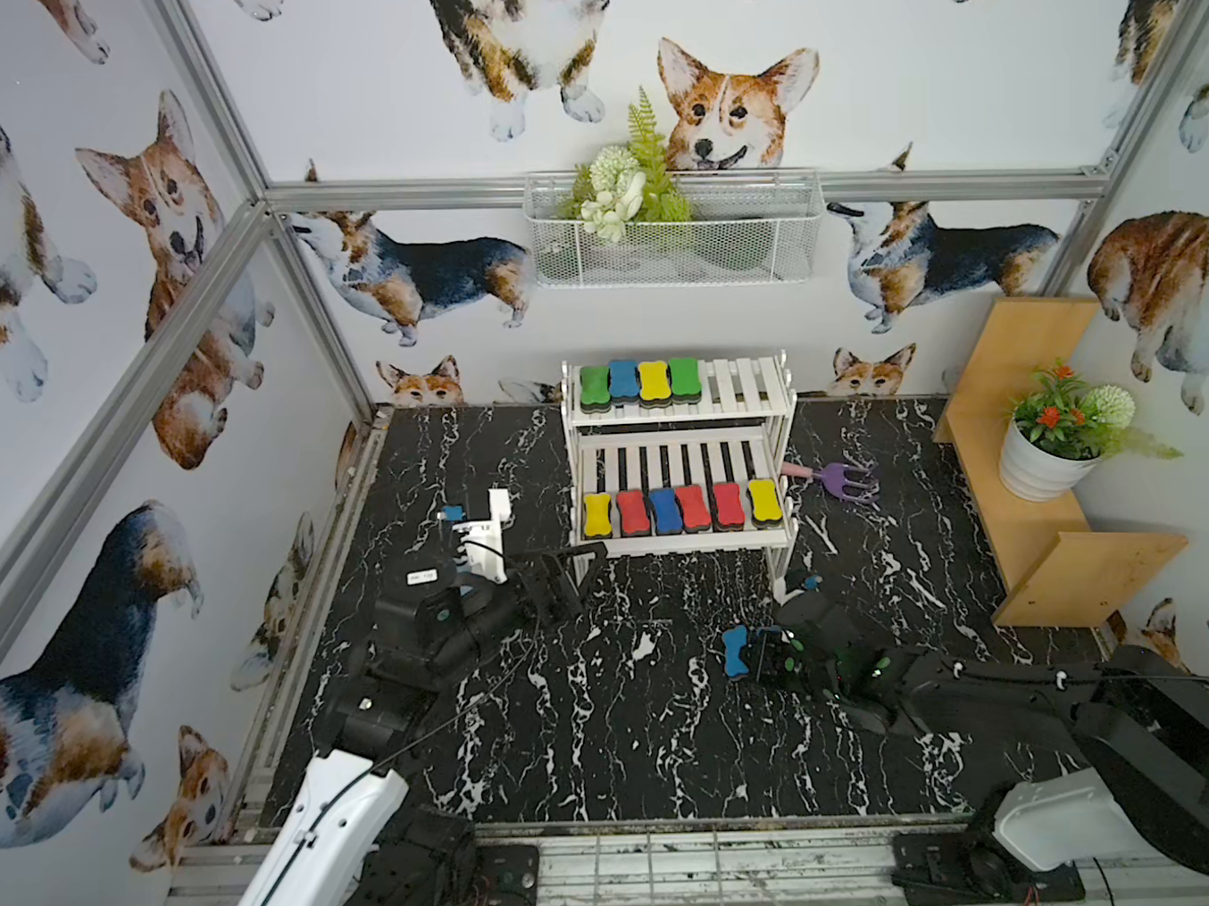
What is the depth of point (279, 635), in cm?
99.2
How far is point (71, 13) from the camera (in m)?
0.649
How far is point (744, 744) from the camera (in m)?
0.852
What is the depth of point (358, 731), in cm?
50.9
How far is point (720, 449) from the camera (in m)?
1.002
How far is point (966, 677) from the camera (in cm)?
58.5
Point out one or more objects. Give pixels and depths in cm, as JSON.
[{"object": "white wire basket", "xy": [737, 215], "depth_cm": 95.5}, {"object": "artificial fern white flowers", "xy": [620, 187], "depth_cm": 80.6}, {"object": "purple pink toy rake", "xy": [838, 476], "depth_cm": 113.1}, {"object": "wooden corner shelf", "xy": [1054, 570], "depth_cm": 83.1}, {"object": "potted plant white pot", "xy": [1061, 427], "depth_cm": 90.1}]
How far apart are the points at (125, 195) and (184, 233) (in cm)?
9.1
